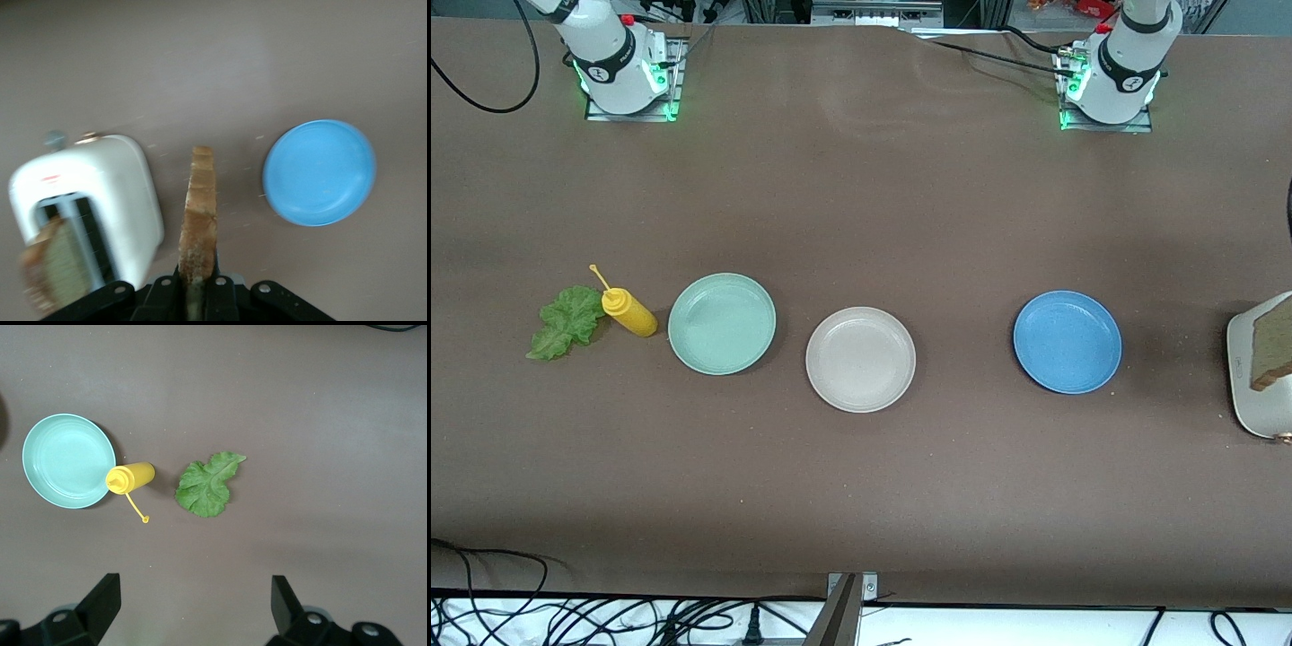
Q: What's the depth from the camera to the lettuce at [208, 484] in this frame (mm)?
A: 549 millimetres, roughly.
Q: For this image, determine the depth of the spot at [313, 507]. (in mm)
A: 563 millimetres from the camera.
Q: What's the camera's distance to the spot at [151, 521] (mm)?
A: It's 580 millimetres away.
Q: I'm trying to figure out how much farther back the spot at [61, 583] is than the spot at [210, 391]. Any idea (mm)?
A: About 85 millimetres.
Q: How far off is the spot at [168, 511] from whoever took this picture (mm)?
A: The spot at [168, 511] sits about 576 millimetres away.
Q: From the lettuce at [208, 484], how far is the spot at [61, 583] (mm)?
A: About 431 millimetres, straight-line.
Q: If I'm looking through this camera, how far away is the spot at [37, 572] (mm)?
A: It's about 611 millimetres away.
